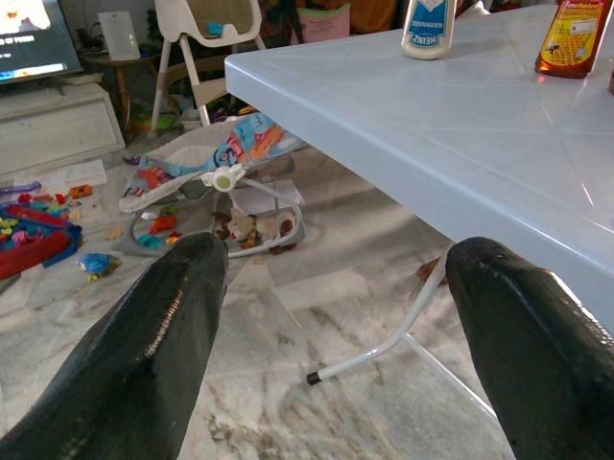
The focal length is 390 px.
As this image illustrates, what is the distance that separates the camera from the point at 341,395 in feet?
2.979

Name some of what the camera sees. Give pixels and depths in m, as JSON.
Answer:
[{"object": "mayonnaise bottle", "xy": [429, 27], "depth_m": 0.461}]

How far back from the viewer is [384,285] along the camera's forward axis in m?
1.175

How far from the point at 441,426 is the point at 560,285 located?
3.021 ft

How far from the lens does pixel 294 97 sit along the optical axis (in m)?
0.393

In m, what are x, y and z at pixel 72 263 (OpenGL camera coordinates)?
(-0.769, -0.119, -1.277)

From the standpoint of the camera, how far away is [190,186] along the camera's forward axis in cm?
118.5

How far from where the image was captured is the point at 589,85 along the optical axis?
404 millimetres

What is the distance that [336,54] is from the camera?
52.8 cm

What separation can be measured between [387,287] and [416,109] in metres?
0.867

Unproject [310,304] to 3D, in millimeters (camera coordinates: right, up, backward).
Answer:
(11, -223, -1121)

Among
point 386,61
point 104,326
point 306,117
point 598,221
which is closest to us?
point 104,326

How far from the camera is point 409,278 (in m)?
1.200

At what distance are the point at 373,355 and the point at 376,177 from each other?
68.5cm

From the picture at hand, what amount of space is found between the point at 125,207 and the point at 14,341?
17.89 inches

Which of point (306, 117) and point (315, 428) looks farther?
point (315, 428)

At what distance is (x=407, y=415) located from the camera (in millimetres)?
870

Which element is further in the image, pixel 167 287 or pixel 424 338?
pixel 424 338
